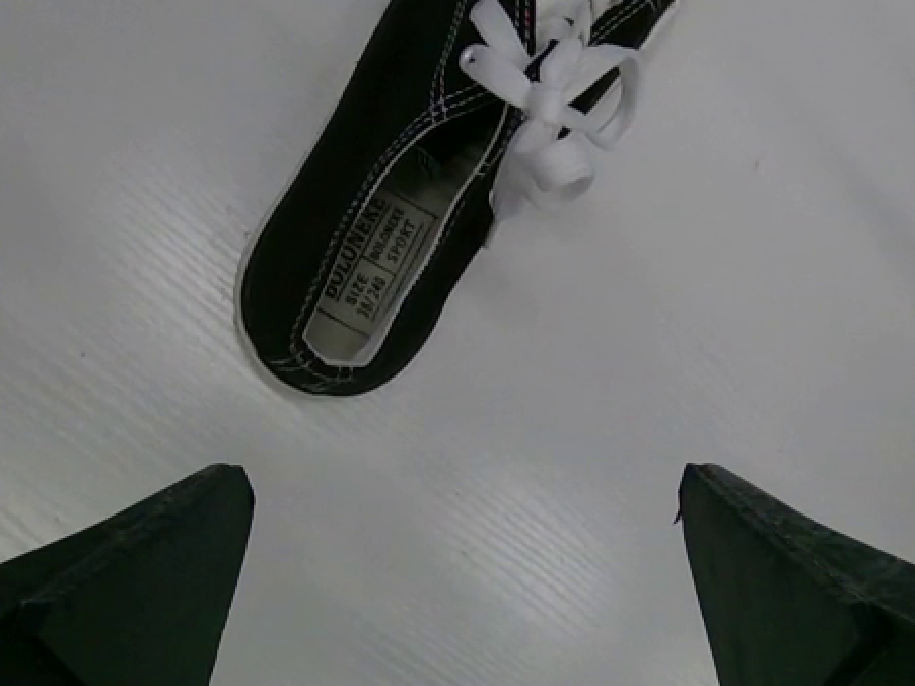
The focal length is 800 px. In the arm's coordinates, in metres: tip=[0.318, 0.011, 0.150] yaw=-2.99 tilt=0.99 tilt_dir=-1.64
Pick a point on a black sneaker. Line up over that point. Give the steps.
Black sneaker: at (496, 74)
Spot straight below the gripper: (353, 466)
Error right in the picture ≈ 0.024 m
Error up in the picture ≈ 0.107 m
Picture right, in the arm's axes = (cos(yaw), sin(yaw)) = (cos(-2.99), sin(-2.99)) = (-0.989, -0.151)
Picture up, in the arm's axes = (-sin(yaw), cos(yaw)) = (0.151, -0.989)
Move = error right × picture right + error up × picture up = 0.024 × (-0.989, -0.151) + 0.107 × (0.151, -0.989) = (-0.008, -0.109) m
New position = tip + move = (0.318, 0.011) + (-0.008, -0.109) = (0.310, -0.098) m
Length of the move = √((-0.008)² + (-0.109)²) = 0.109 m
Lined up before moving (within 0.02 m)? 0.109 ≥ 0.02, so no
